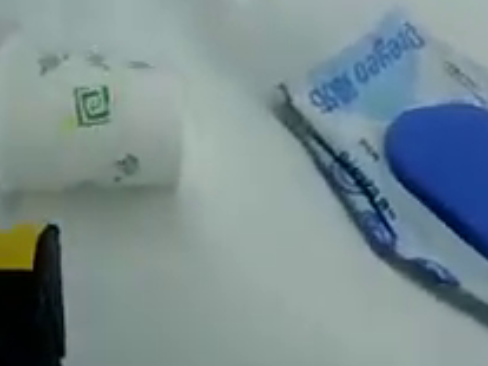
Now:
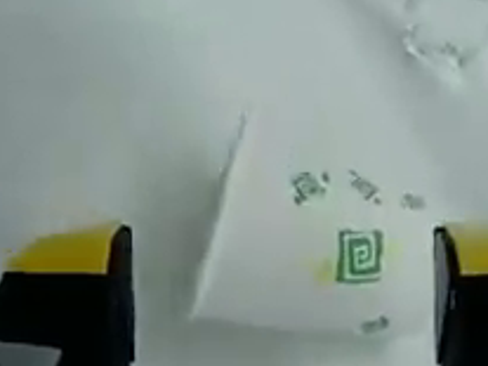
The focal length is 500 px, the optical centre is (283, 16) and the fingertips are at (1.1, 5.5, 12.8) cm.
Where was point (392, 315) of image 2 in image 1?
[139, 154]
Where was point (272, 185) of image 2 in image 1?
[25, 70]
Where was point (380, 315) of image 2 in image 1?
[127, 154]
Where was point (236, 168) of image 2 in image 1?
[1, 65]
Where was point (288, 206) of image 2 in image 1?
[36, 81]
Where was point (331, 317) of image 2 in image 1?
[90, 164]
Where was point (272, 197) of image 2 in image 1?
[24, 77]
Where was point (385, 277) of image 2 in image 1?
[117, 119]
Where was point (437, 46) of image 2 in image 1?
out of view
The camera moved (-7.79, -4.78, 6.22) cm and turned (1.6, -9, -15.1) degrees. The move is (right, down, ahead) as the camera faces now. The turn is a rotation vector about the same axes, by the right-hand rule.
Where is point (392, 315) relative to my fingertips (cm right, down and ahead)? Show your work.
In image 1: (139, 154)
Lens distortion: too large to triangulate
Depth: about 13.8 cm
Right of the camera: about 3.5 cm
Down from the camera: about 9.7 cm
Offset = (right, down, depth) - fingertips = (3.5, 9.7, 13.8) - (1.1, 5.5, 12.8) = (2.4, 4.2, 1.0) cm
Would closing now pinch that exact spot? no
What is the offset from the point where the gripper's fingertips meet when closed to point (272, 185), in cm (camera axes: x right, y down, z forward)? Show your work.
In image 1: (25, 70)
Lens distortion: too large to triangulate
Depth: about 14.2 cm
Right of the camera: about -0.3 cm
Down from the camera: about 5.0 cm
Offset = (right, down, depth) - fingertips = (-0.3, 5.0, 14.2) - (1.1, 5.5, 12.8) = (-1.4, -0.5, 1.4) cm
Would closing now pinch that exact spot? maybe
